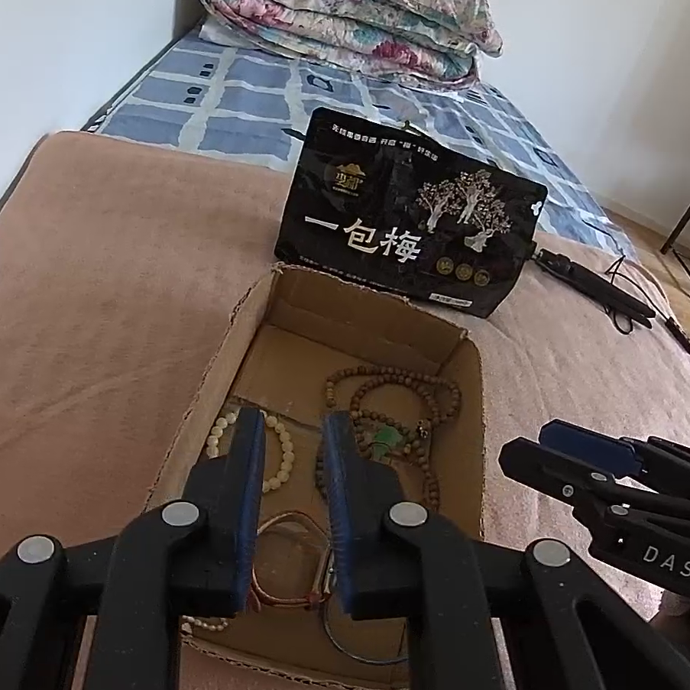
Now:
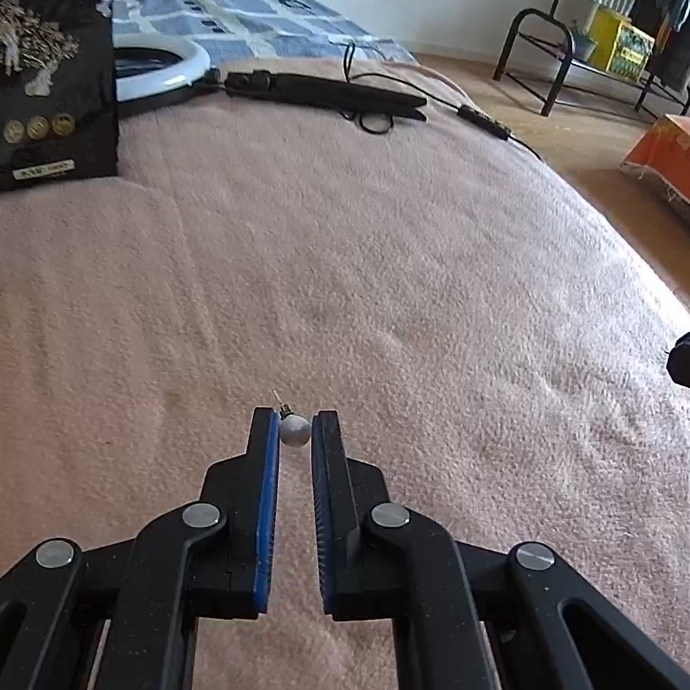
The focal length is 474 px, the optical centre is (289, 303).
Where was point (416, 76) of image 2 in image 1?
[642, 279]
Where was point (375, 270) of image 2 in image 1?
hidden
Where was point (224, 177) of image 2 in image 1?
[551, 347]
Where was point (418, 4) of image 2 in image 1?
[618, 163]
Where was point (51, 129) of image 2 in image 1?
[473, 277]
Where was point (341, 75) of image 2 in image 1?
[604, 271]
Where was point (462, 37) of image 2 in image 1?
[646, 204]
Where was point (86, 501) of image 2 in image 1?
[504, 546]
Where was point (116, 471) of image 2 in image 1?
[518, 531]
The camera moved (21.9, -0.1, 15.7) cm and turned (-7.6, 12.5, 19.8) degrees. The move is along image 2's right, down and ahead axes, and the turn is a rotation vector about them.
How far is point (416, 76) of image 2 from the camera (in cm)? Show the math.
Same point in image 1: (642, 279)
Lens distortion: too large to triangulate
Estimated depth ≈ 57.7 cm
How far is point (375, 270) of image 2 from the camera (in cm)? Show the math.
Same point in image 1: hidden, so can't triangulate
Estimated depth ≈ 29.7 cm
